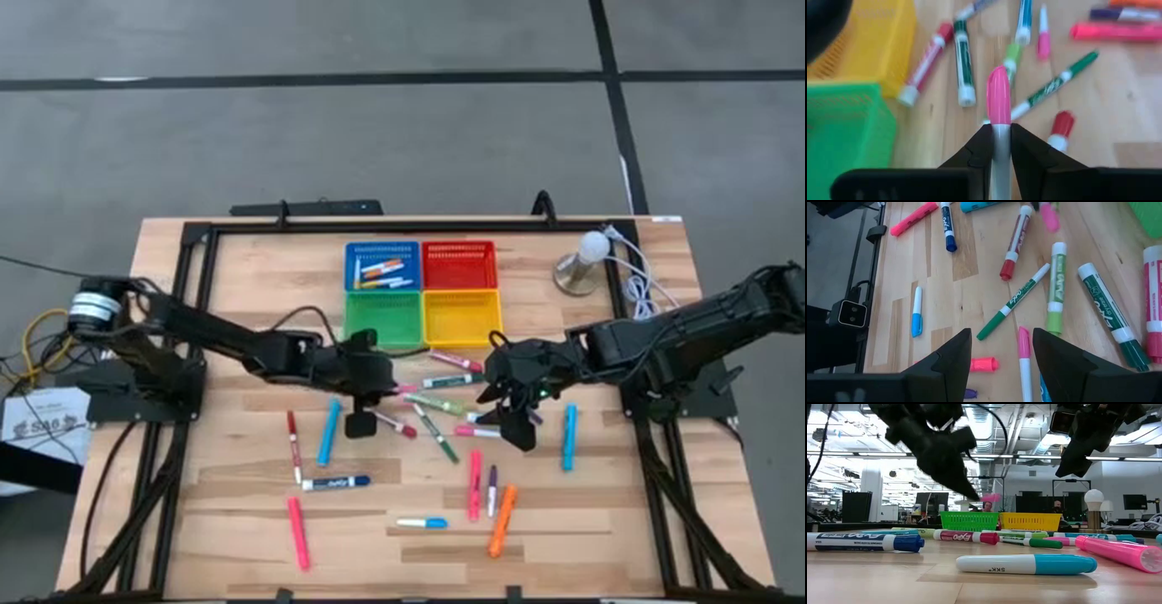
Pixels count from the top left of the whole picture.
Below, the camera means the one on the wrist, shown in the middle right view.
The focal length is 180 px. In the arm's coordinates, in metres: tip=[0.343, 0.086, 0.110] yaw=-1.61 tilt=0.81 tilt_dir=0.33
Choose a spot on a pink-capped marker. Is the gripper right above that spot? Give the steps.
Pink-capped marker: pixel (1023, 347)
Spot straight below the gripper: (1029, 354)
Error right in the picture ≈ -0.006 m
Error up in the picture ≈ 0.007 m
Picture right, in the arm's axes = (cos(yaw), sin(yaw)) = (cos(-1.61), sin(-1.61)) = (-0.039, -0.999)
Picture up, in the arm's axes = (-sin(yaw), cos(yaw)) = (0.999, -0.039)
Move = error right × picture right + error up × picture up = -0.006 × (-0.039, -0.999) + 0.007 × (0.999, -0.039) = (0.007, 0.006) m
Target = tip + move = (0.343, 0.086) + (0.007, 0.006) = (0.350, 0.092) m
Distance to move = √(0.007² + 0.006²) = 0.009 m
Lined up (within 0.02 m)? 0.009 < 0.02, so yes
